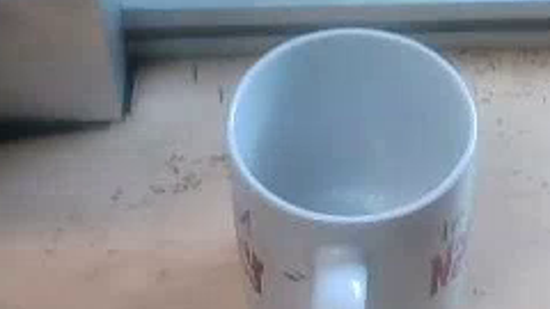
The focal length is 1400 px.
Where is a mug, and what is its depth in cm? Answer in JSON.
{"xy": [354, 179], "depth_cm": 51.5}
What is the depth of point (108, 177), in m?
0.550
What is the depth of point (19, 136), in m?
0.564
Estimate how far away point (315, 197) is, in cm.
51.3
